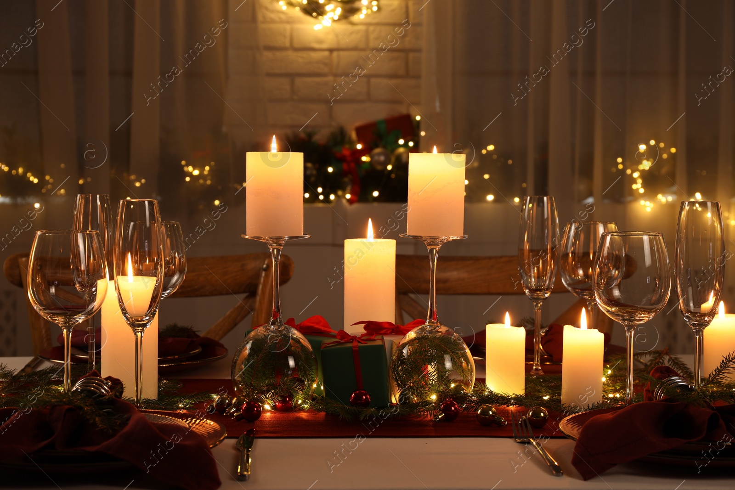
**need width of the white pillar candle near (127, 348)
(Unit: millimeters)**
Probably around 76 millimeters.

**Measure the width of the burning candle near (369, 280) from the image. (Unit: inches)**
2.5 inches

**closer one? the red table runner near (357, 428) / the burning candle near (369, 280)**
Closer: the red table runner

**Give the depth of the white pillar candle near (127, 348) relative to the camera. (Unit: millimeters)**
The white pillar candle near (127, 348) sits about 1263 millimeters away.

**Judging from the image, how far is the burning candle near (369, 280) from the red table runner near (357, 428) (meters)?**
Around 0.248 meters, point to point.

